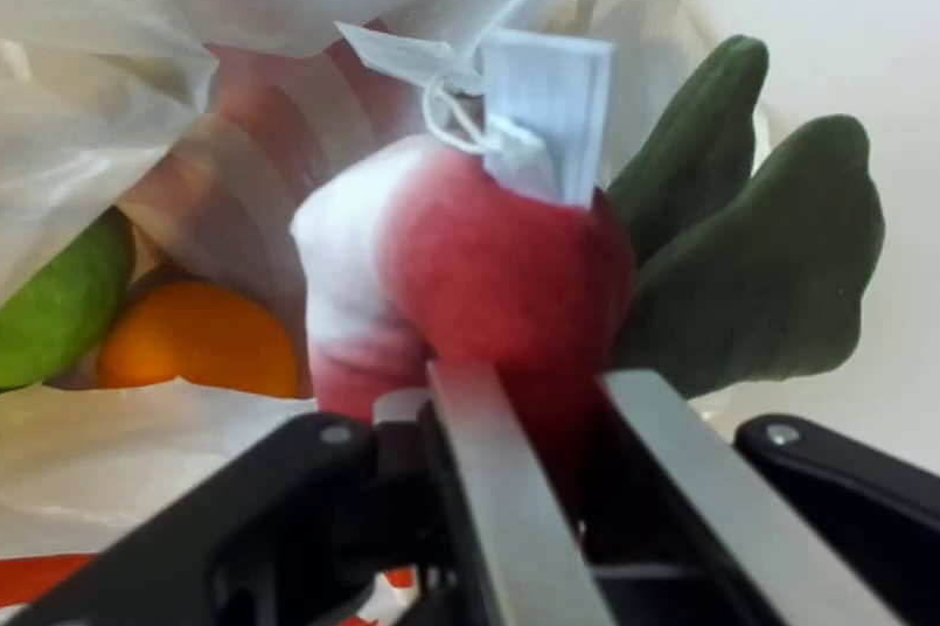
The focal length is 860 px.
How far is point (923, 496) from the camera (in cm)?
10.7
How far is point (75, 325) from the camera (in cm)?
29.4
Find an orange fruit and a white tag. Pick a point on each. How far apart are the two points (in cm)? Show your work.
Orange fruit: pixel (193, 333), depth ≈ 30.8 cm
White tag: pixel (545, 70), depth ≈ 12.6 cm
Gap across the image ≈ 10.0 cm
Depth gap = 30.8 - 12.6 = 18.2 cm
Distance = sqrt(gap across the image^2 + depth gap^2) = sqrt(10.0^2 + 18.2^2) = 20.8 cm
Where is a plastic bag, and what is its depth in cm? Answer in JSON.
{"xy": [16, 23], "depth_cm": 21.8}
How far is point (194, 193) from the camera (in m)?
0.322
